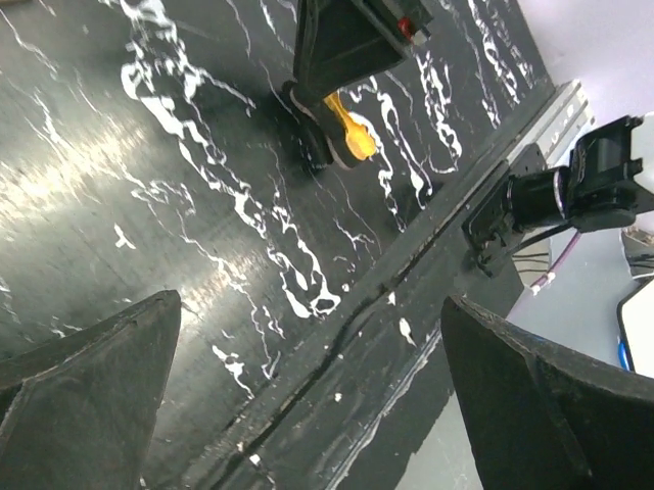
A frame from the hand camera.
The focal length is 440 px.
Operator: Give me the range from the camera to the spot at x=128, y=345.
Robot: 0.107 m or so.
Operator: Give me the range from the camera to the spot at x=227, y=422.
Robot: 0.279 m or so.
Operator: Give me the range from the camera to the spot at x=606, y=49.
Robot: 0.620 m or so.
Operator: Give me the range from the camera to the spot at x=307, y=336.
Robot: 0.324 m or so.
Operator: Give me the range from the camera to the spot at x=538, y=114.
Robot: 0.602 m or so.
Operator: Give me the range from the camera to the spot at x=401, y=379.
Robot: 0.378 m or so.
